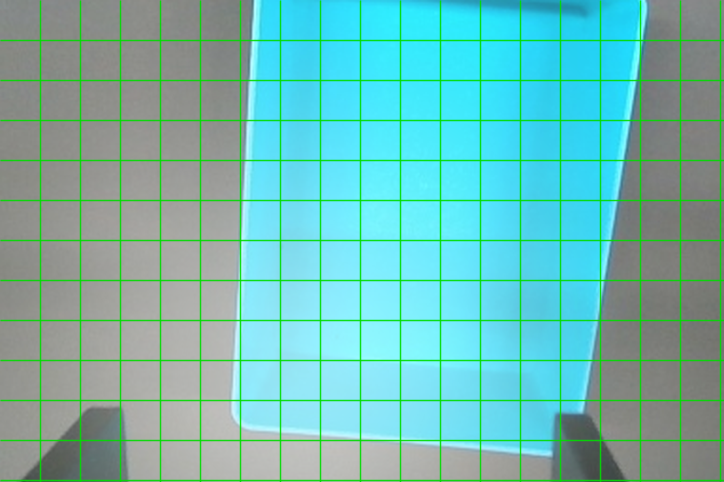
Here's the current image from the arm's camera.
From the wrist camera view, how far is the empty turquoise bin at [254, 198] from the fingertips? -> 33.3 cm.
